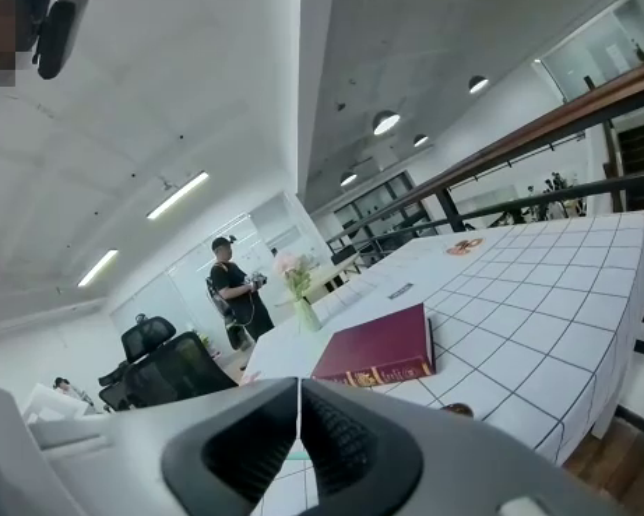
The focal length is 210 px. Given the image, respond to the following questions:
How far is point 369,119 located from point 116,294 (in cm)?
715.3

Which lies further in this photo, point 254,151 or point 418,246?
point 254,151

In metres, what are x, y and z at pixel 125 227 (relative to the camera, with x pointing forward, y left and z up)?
(3.475, 4.242, 0.775)

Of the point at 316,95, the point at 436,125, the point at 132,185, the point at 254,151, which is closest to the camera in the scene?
the point at 316,95

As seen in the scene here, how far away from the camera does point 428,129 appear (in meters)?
5.35

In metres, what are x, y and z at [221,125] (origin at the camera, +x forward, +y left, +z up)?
(3.088, 1.653, 2.315)

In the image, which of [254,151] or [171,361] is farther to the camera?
[254,151]

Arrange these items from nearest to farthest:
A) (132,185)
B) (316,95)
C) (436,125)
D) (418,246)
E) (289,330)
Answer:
(289,330) < (418,246) < (316,95) < (132,185) < (436,125)

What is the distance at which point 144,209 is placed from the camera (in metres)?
3.52

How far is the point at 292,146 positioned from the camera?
2.59 metres

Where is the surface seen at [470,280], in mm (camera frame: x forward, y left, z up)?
(447, -347, -46)

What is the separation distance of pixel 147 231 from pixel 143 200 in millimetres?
685

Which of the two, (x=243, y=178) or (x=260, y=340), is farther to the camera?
(x=243, y=178)

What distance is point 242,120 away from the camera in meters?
3.28

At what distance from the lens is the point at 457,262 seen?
0.57 meters

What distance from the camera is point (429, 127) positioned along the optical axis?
208.86 inches

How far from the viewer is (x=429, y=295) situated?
49.6 centimetres

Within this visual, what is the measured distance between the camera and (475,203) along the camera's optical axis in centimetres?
534.3

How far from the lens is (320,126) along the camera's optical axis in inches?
154.83

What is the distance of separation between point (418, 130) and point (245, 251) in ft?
18.68

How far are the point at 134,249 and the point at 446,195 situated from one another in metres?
5.34

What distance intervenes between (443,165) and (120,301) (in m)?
9.34

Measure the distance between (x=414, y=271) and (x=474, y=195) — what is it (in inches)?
248.92
